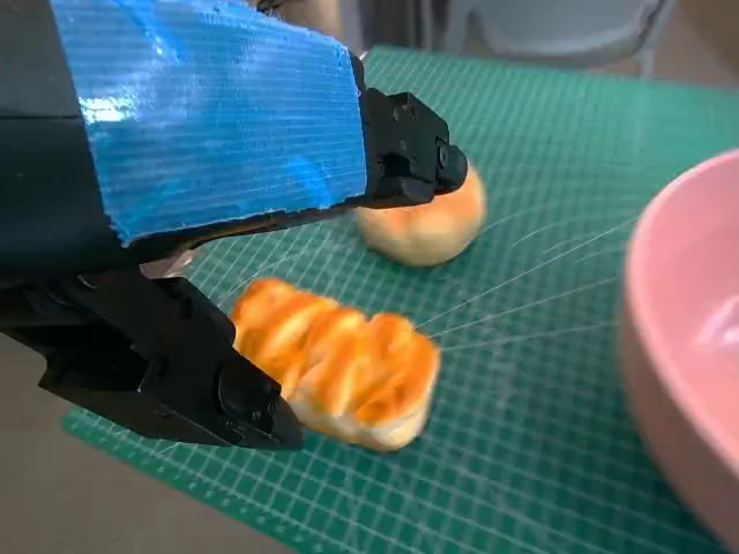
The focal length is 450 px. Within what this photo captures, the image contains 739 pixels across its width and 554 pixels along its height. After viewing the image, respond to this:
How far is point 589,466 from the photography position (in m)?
0.20

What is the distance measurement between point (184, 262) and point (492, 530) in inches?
9.30

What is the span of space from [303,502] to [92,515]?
9.8 cm

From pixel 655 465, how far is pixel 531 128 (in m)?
0.26

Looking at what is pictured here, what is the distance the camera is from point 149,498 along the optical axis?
8.24 inches

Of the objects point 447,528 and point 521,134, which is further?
point 521,134

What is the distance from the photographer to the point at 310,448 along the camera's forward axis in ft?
0.71

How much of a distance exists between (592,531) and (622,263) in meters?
0.16

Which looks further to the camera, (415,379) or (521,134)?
(521,134)

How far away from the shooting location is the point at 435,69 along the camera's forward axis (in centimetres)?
42.9

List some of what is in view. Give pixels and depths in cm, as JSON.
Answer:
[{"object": "ridged golden bread loaf", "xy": [335, 372], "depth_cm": 19.1}]

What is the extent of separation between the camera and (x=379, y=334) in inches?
7.92

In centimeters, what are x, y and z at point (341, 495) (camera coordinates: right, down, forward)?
(-1.2, 9.8, 20.4)

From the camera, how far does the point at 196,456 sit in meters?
0.22

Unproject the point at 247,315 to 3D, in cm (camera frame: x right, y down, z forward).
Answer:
(-5.7, 1.7, 21.3)

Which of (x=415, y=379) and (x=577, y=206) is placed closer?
(x=415, y=379)

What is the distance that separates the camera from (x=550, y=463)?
0.21 meters

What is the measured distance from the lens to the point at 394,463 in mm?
211
